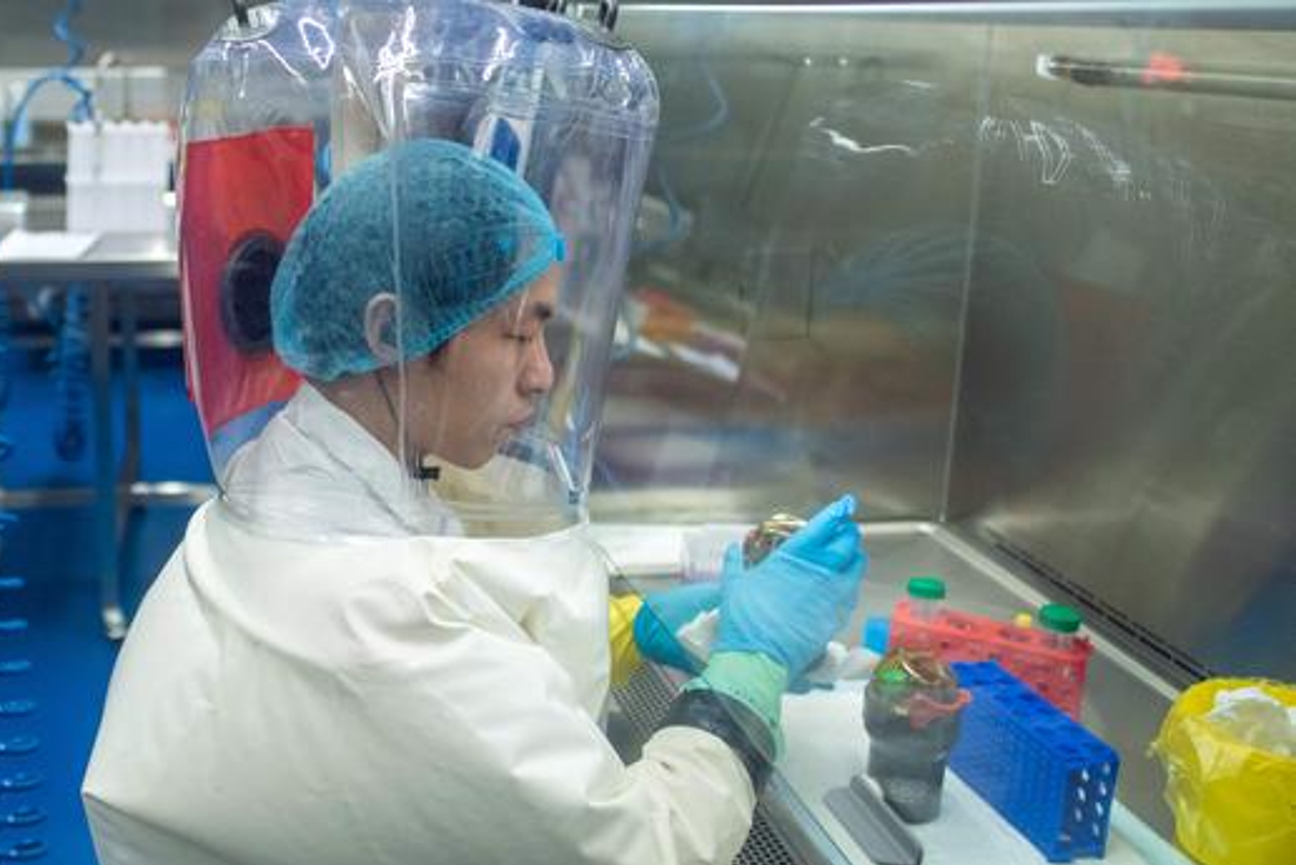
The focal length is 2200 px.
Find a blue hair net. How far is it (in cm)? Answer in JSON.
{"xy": [407, 254], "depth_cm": 163.7}
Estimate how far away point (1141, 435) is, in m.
2.19
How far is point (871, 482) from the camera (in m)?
2.59
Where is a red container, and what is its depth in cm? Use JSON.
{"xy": [1001, 648], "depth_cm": 204.9}
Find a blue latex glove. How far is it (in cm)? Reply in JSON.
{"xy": [793, 592], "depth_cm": 184.4}
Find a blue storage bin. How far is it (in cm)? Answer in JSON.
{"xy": [1034, 765], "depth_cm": 181.0}
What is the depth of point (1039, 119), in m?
2.26
